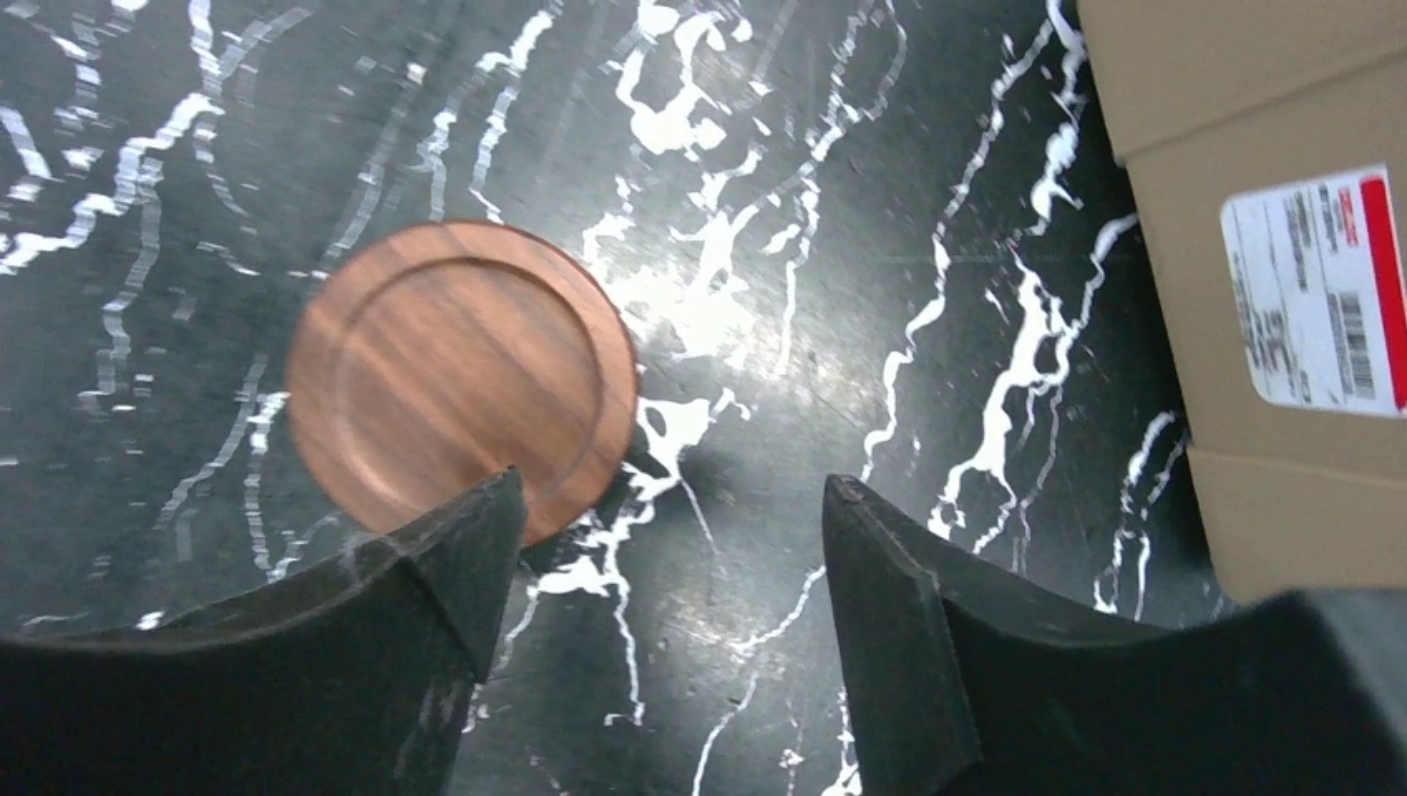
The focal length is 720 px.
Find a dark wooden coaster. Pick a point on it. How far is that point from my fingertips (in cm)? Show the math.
Where the fingertips would meet: at (666, 490), depth ≈ 14.9 cm
Dark wooden coaster: at (462, 355), depth ≈ 19.0 cm
Forward = object depth - fingertip depth = 19.0 - 14.9 = 4.1 cm
Right of the fingertips ≈ -5.6 cm
Down from the fingertips ≈ -3.1 cm
Distance = √(forward² + right² + down²) = √(4.1² + (-5.6)² + (-3.1)²) = 7.6 cm
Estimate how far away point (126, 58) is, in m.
0.177
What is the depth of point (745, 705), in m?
0.215
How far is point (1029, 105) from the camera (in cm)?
21.7
